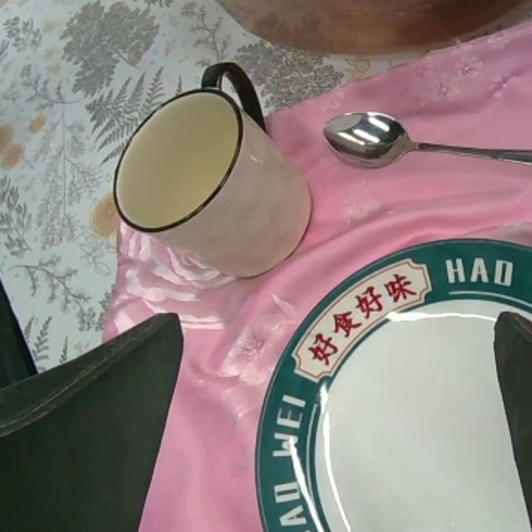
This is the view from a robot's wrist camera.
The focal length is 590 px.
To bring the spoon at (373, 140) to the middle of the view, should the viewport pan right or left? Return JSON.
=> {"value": "right"}
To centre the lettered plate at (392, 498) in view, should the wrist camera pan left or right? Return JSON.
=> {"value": "right"}
